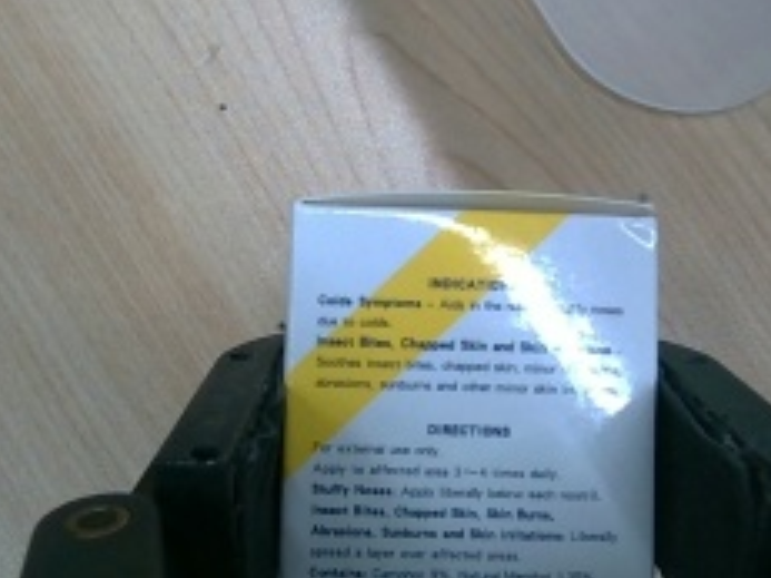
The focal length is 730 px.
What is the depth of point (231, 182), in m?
0.132
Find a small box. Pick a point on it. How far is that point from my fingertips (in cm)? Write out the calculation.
Where the fingertips would meet: at (453, 386), depth: about 11.2 cm
Small box: at (472, 335), depth: about 8.7 cm
Forward = object depth - fingertip depth = 8.7 - 11.2 = -2.5 cm
Right of the fingertips: about 0.0 cm
Down from the fingertips: about -0.7 cm
Total distance = sqrt(forward^2 + right^2 + down^2) = sqrt((-2.5)^2 + 0.0^2 + (-0.7)^2) = 2.6 cm
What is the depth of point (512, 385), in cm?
8.6
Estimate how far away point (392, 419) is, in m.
0.086
